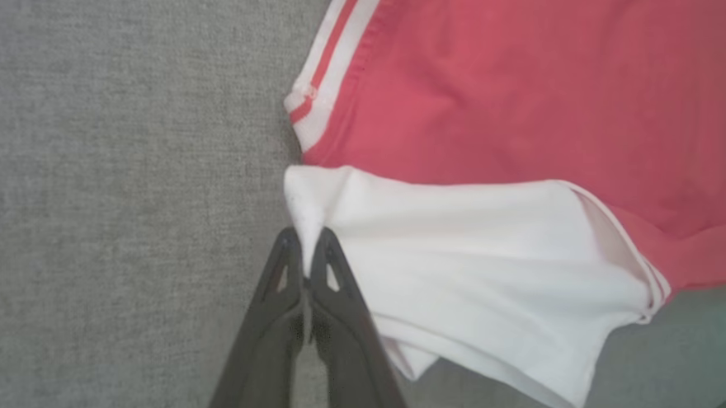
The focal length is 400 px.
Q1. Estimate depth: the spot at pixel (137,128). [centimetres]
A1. Somewhere near 11.0 cm.

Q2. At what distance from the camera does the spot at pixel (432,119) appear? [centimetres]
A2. 15.8 cm, roughly.

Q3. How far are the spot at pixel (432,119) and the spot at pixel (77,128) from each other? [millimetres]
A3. My estimate is 120 mm.

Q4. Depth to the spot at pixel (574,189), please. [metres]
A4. Around 0.156 m.

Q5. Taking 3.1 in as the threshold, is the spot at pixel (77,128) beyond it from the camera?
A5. yep

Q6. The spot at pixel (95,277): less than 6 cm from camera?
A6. nope

